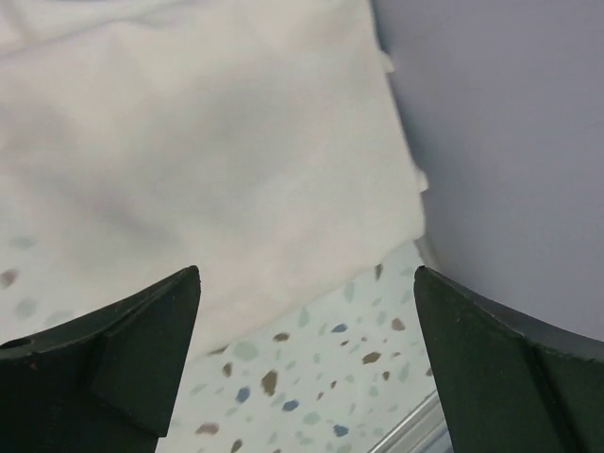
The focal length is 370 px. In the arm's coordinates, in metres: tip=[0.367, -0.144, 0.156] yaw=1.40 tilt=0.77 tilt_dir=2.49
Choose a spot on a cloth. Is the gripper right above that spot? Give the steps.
Cloth: at (221, 136)
Spot straight below the gripper: (236, 224)
Error right in the picture ~ -0.007 m
Error up in the picture ~ 0.060 m
Picture right, in the arm's axes = (cos(yaw), sin(yaw)) = (cos(1.40), sin(1.40)) = (0.170, 0.985)
Picture up, in the arm's axes = (-sin(yaw), cos(yaw)) = (-0.985, 0.170)
Move = error right * picture right + error up * picture up = -0.007 * (0.170, 0.985) + 0.060 * (-0.985, 0.170) = (-0.060, 0.003) m
Goal = tip + move = (0.367, -0.144) + (-0.060, 0.003) = (0.307, -0.141) m
Length of the move = sqrt((-0.060)**2 + 0.003**2) = 0.060 m
Lined up (within 0.02 m)? 0.060 >= 0.02, so no
